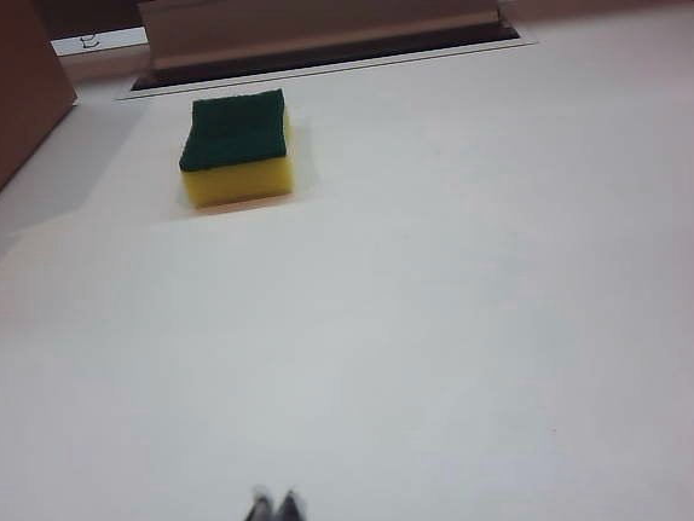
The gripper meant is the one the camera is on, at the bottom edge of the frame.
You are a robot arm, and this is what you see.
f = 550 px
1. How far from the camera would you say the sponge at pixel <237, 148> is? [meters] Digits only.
0.361
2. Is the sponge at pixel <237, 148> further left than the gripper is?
Yep
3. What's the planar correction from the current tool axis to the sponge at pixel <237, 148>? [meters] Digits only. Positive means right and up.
[-0.059, -0.029]
